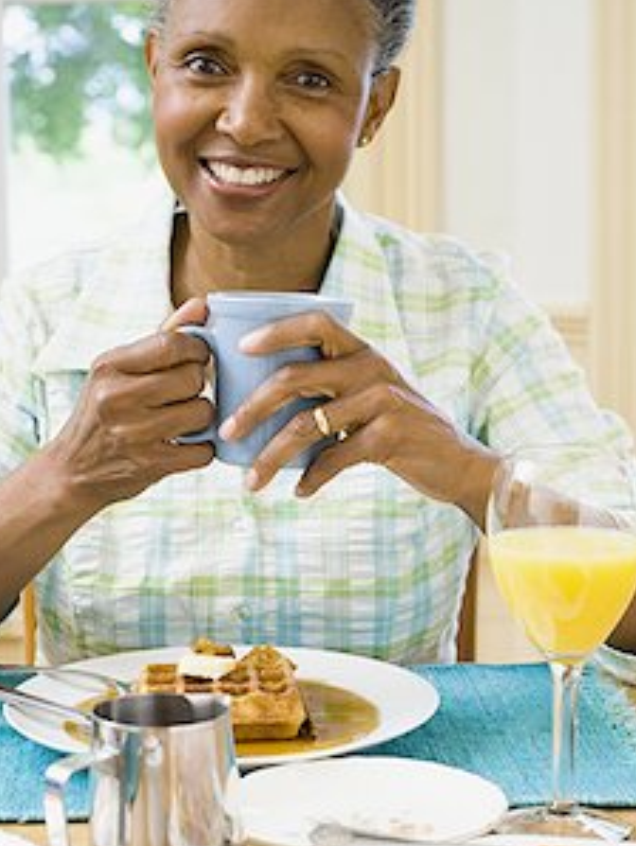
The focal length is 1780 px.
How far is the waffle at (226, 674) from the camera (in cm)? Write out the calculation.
Opposite edges: (138, 688), (305, 700)
True size ≈ 13.4 cm
Size in pixels = √((305 - 138)² + (700 - 688)²) = 167 px
Distance = focal length × true size / size in pixels = 1780 × 13.4 / 167 = 142.8 cm
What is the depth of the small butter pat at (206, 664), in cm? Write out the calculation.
Opposite edges: (176, 666), (236, 666)
True size ≈ 5.0 cm
Size in pixels = 236 - 176 = 60 px
Distance = focal length × true size / size in pixels = 1780 × 5.0 / 60 = 148.3 cm
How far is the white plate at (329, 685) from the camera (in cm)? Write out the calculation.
Opposite edges: (2, 707), (439, 707)
True size ≈ 37.3 cm
Size in pixels = 439 - 2 = 437 px
Distance = focal length × true size / size in pixels = 1780 × 37.3 / 437 = 151.9 cm
